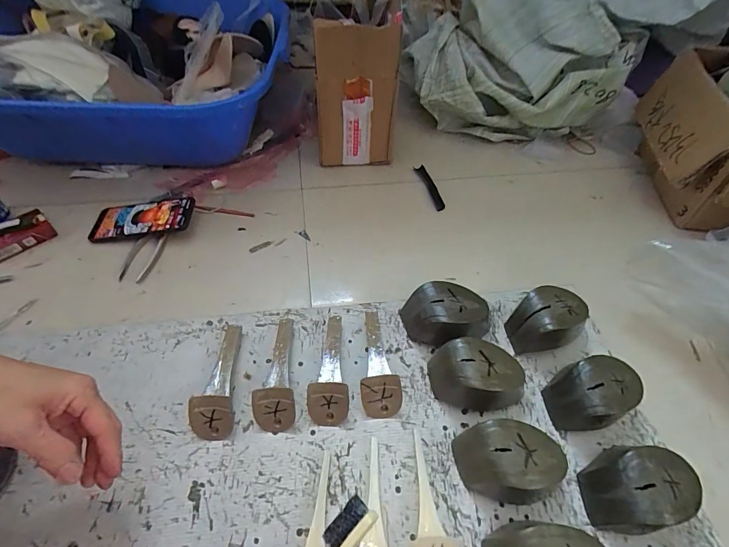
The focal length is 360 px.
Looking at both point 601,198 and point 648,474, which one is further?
point 601,198

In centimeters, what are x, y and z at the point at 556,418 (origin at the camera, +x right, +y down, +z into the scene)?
(23.0, 17.4, 43.6)

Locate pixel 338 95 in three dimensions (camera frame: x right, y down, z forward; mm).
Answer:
(-43, -299, 613)

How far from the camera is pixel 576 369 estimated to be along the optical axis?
1.415ft

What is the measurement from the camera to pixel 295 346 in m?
0.49

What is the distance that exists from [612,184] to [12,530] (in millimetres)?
1011

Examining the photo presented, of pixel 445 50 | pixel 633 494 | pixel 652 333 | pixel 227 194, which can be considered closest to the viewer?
pixel 633 494

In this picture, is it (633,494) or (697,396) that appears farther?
(697,396)

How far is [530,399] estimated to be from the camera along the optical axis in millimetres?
461

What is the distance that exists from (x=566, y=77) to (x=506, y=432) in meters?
0.71

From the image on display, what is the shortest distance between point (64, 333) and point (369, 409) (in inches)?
16.59

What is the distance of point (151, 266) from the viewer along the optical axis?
570 mm

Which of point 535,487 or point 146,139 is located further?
point 146,139

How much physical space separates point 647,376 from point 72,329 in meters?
0.78

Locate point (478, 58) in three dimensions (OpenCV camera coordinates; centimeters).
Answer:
(24.5, -46.3, 78.6)

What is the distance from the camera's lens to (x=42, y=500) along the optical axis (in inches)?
14.76

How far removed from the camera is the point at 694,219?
64.5cm

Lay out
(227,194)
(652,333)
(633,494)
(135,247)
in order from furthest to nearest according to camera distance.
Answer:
(227,194) > (135,247) > (652,333) > (633,494)

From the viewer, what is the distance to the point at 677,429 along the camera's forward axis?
44.4 centimetres

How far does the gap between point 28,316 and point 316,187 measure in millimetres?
481

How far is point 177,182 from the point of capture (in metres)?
0.68

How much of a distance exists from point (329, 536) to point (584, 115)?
889mm

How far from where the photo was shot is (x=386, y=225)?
698mm
